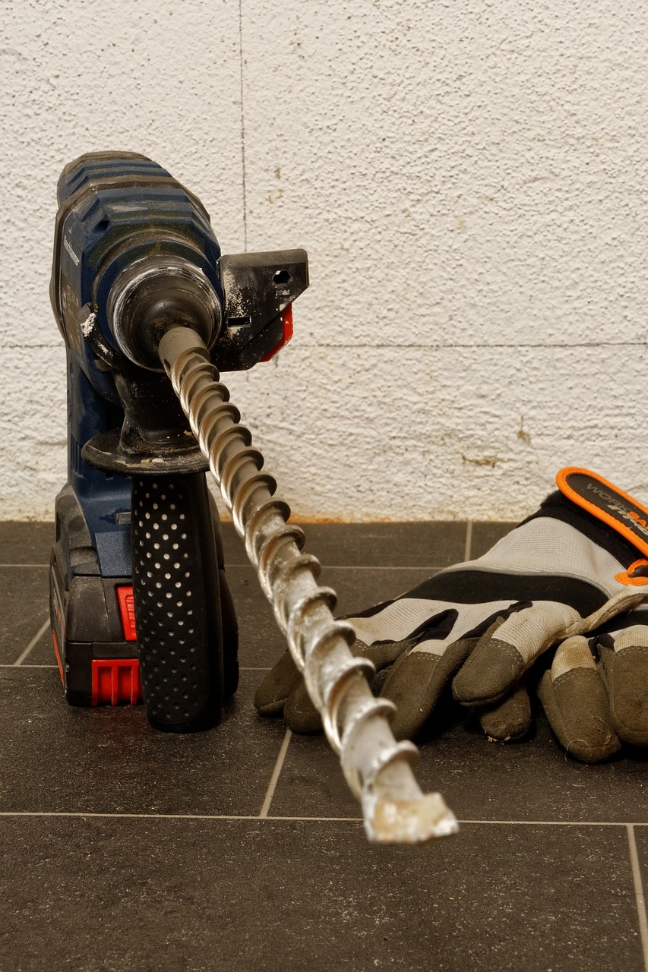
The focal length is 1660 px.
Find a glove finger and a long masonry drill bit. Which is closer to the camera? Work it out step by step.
Glove finger: at (511, 651), depth ≈ 74.5 cm
Long masonry drill bit: at (307, 610), depth ≈ 52.6 cm
Comparison: 52.6 < 74.5
Answer: long masonry drill bit
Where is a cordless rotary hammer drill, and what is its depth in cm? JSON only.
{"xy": [147, 437], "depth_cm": 71.1}
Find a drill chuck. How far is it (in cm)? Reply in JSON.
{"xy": [160, 306], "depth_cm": 66.9}
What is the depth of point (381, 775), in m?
0.466
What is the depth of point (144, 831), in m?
0.688
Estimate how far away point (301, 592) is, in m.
0.535
